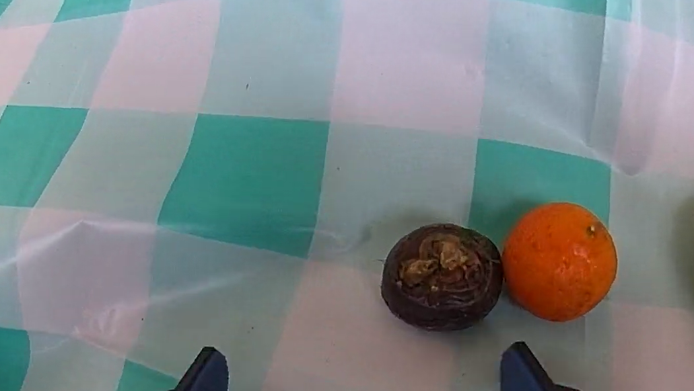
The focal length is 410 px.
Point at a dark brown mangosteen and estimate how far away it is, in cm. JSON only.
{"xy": [442, 276], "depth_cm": 11.8}
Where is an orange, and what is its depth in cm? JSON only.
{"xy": [560, 261], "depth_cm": 10.8}
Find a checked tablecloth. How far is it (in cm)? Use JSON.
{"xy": [269, 76], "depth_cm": 15.2}
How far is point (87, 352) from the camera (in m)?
0.132
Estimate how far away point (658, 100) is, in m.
0.121
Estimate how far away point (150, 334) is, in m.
0.134
